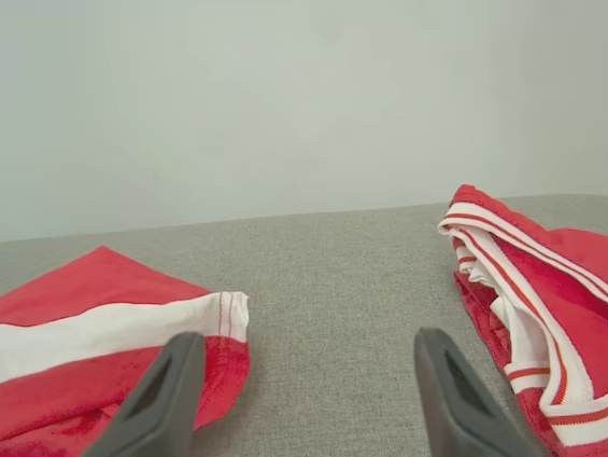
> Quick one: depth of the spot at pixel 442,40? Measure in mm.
632 millimeters
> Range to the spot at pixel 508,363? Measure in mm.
258 millimeters
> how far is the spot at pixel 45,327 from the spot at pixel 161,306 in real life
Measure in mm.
51 millimeters
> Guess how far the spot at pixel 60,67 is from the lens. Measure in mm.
643 millimeters
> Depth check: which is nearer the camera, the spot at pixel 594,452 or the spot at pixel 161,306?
the spot at pixel 594,452
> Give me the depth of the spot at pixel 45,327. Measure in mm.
237 millimeters
